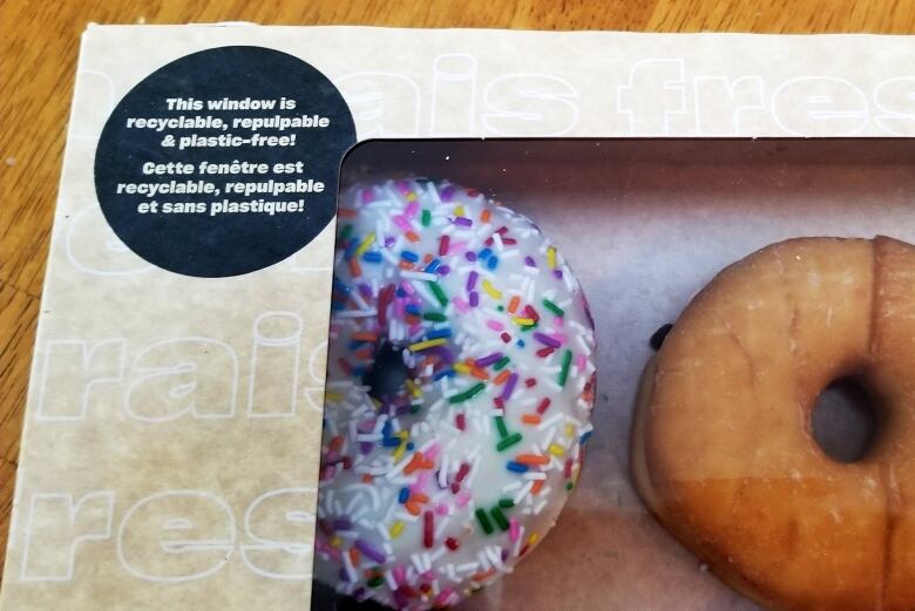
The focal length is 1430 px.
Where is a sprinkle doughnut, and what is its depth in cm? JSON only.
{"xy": [446, 394], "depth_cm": 28.7}
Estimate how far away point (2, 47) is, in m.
0.315
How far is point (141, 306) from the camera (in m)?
0.270
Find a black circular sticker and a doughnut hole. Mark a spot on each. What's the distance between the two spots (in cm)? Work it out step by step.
Black circular sticker: pixel (224, 160), depth ≈ 27.8 cm
Doughnut hole: pixel (845, 420), depth ≈ 30.2 cm
Difference across the image ≈ 13.7 cm
Depth difference = 30.2 - 27.8 = 2.4 cm
Total distance = √(difference across the image² + depth difference²) = √(13.7² + 2.4²) = 13.9 cm
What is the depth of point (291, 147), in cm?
27.8
